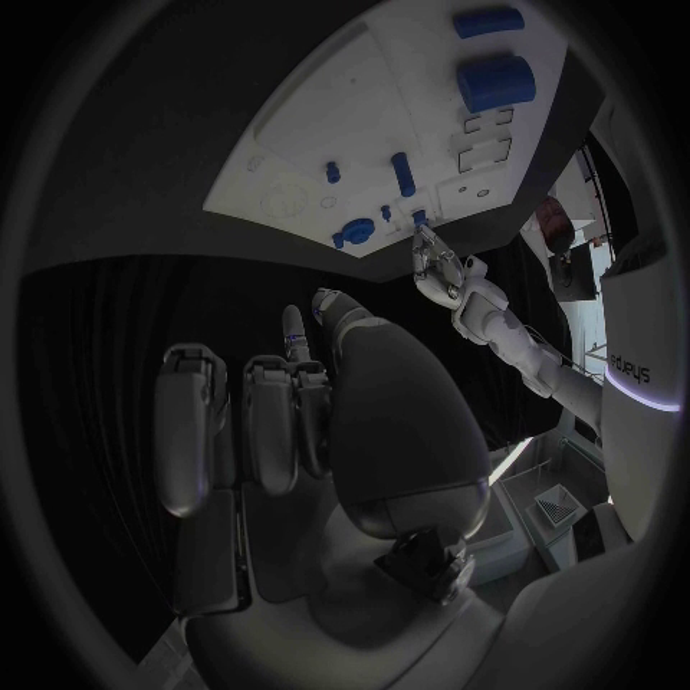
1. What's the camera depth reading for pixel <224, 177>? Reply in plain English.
Seen from the camera, pixel <224, 177> lies at a depth of 14.7 cm.
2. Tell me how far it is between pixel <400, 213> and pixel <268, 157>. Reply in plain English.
The distance from pixel <400, 213> to pixel <268, 157> is 24.2 cm.
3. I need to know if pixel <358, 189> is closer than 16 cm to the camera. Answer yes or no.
No
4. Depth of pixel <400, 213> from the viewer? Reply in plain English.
Pixel <400, 213> has a depth from the camera of 30.4 cm.
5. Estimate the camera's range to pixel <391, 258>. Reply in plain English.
Pixel <391, 258> has a depth from the camera of 56.9 cm.
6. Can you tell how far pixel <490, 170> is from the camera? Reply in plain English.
The camera is separated from pixel <490, 170> by 18.2 cm.
